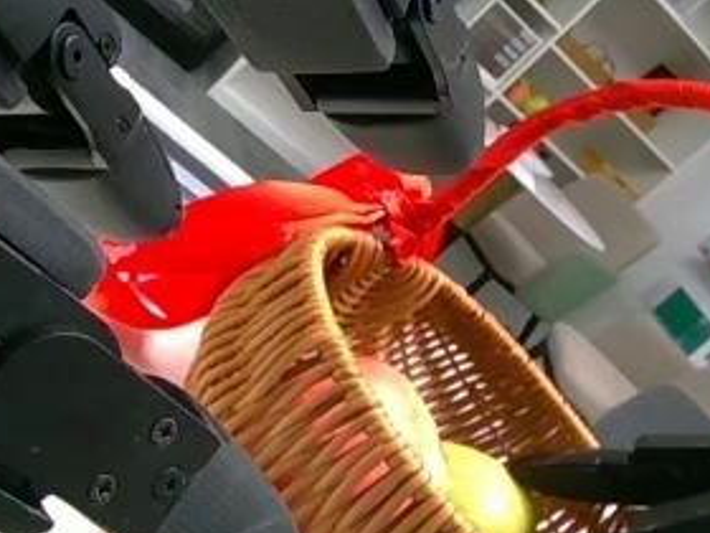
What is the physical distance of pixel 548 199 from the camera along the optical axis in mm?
3680

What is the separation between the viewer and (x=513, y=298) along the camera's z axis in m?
3.81

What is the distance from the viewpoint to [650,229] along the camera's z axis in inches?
150.87

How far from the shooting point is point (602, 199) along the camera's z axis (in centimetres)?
401.4

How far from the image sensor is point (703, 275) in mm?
3731

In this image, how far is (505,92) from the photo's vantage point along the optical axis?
425.4cm

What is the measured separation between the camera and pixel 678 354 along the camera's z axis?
11.502ft

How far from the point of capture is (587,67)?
13.855 ft

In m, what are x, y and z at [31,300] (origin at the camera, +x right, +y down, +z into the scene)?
(-0.030, 0.003, 0.091)

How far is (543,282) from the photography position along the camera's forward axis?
360.7 cm
